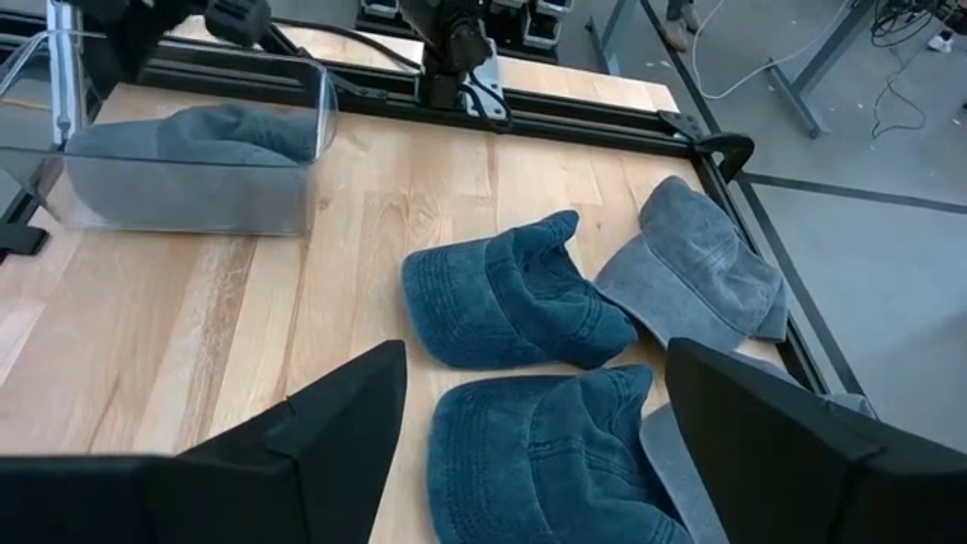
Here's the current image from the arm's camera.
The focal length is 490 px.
Q: With the camera at the origin and axes x forward, y right, z up, what are the coordinates of the grey hat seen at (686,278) in cm?
A: 48.5, 19.8, -0.6
Q: so where's the stitched brim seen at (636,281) relative to the camera? x, y, z please, in cm, axes x forward, y right, z up.
A: 48.3, 14.7, -0.9
